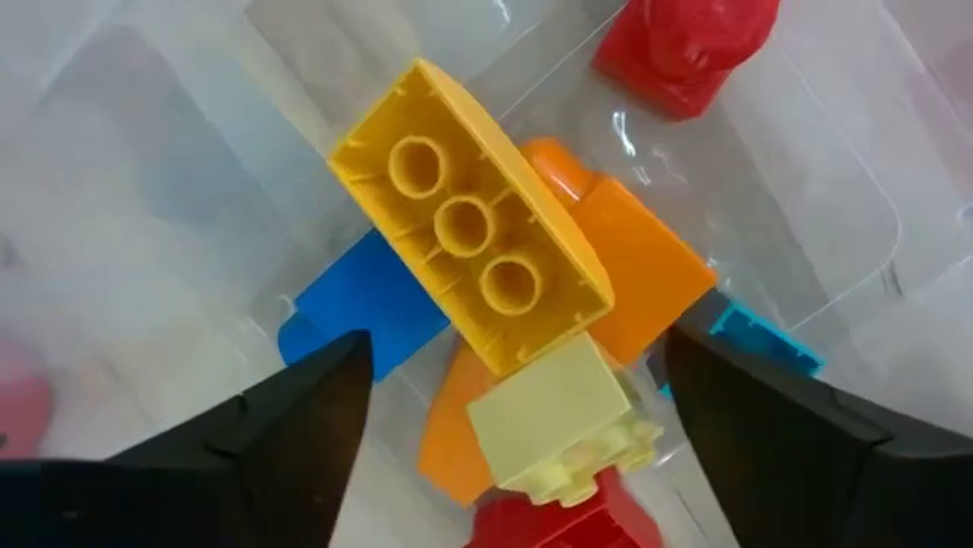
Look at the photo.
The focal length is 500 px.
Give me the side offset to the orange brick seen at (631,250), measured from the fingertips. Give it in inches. 1.0 inches to the right
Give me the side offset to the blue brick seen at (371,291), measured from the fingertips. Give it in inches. 1.6 inches to the left
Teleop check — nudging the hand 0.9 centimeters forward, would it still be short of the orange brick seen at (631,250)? Yes
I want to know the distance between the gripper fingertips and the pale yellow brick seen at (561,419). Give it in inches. 0.6 inches
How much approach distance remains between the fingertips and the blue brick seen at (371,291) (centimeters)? 2.4 centimeters
